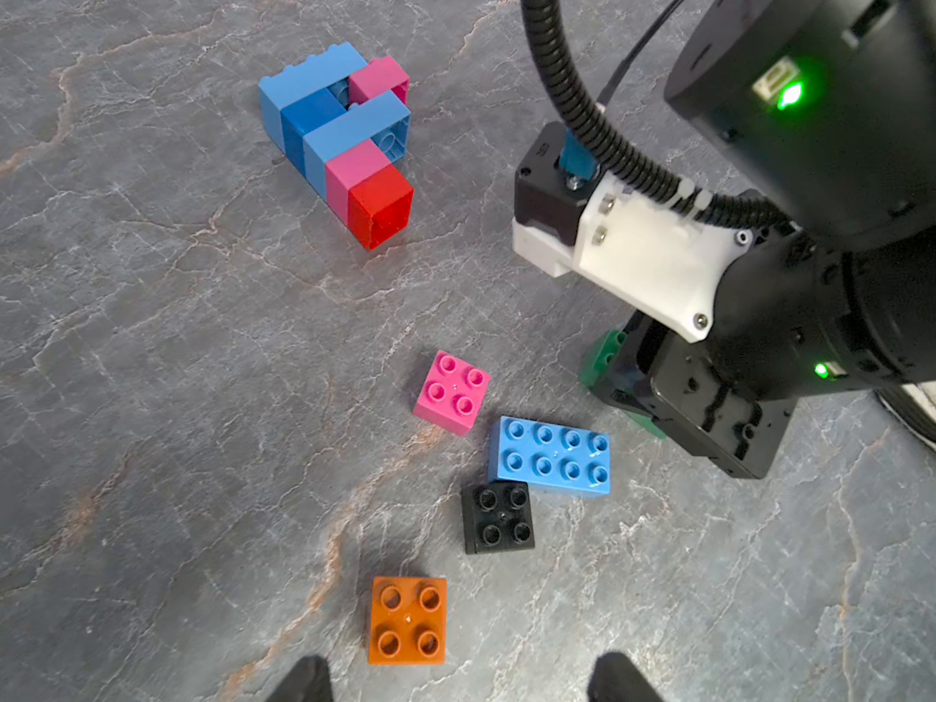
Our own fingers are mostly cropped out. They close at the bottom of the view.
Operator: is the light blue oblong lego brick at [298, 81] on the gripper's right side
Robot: no
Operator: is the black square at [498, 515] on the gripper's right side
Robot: yes
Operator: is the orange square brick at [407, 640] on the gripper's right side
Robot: no
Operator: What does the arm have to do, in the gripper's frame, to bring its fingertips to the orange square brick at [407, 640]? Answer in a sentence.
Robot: Measured from the fingertips in the tool frame, the orange square brick at [407, 640] lies 1.9 cm to the left, 8.2 cm down and 7.5 cm forward.
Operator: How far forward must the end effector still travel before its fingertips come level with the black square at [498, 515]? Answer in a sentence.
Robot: The gripper's remaining advance to be level with the black square at [498, 515] is 13.2 cm.
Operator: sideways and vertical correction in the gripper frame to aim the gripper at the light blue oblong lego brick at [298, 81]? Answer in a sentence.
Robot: The alignment correction needed for the light blue oblong lego brick at [298, 81] in the gripper's own frame is 8.8 cm to the left and 12.0 cm up.
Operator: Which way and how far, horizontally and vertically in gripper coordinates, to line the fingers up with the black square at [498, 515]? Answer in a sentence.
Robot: Aligning the claw with the black square at [498, 515] in the end effector's frame takes 2.3 cm to the right and 6.6 cm down.
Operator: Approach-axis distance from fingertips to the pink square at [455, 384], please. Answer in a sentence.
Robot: For the fingertips to be even with the pink square at [455, 384], the arm must advance 17.2 cm.
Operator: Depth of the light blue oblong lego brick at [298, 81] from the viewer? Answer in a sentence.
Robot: Measured from the camera, the light blue oblong lego brick at [298, 81] is 27.2 cm away.
